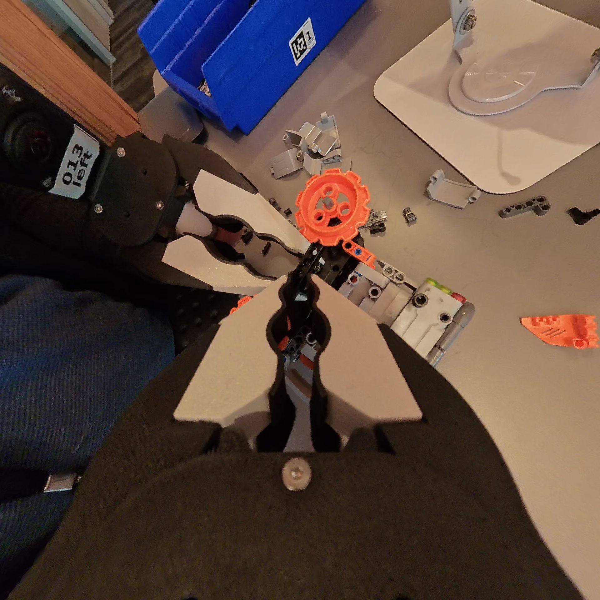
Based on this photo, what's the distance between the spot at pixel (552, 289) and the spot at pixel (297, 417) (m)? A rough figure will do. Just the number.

0.25

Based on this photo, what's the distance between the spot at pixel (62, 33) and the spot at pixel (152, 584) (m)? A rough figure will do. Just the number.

5.03

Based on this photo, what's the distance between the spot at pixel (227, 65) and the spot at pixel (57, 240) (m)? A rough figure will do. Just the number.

0.27

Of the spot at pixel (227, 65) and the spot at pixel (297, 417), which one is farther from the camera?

spot at pixel (227, 65)

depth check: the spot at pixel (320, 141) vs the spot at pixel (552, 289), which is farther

spot at pixel (320, 141)

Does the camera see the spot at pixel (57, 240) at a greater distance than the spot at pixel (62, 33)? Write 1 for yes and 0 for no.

0

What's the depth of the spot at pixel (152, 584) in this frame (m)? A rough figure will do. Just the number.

0.04

